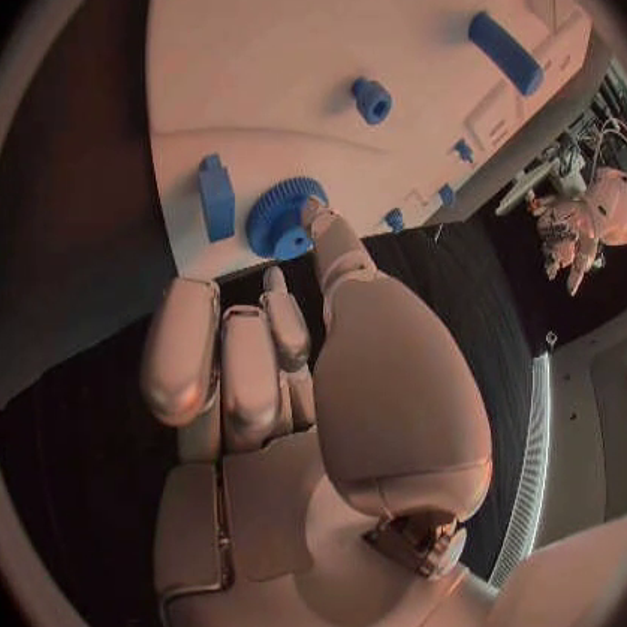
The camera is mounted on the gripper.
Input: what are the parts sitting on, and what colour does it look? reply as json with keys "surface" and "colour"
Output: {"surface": "flat board or tabletop", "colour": "pale pinkish white"}
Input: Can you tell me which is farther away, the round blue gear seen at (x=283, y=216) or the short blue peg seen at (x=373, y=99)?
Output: The round blue gear.
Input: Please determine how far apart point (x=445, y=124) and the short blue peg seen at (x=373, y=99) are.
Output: Approx. 12 cm.
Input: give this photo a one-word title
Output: dexterity
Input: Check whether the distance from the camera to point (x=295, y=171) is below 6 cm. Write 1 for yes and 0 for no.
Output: 0
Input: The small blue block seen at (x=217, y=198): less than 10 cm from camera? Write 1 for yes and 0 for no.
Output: 1
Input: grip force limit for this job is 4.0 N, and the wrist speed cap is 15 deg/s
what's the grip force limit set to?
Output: the grip force limit is 4.0 N.
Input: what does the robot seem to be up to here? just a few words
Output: handling parts on a board
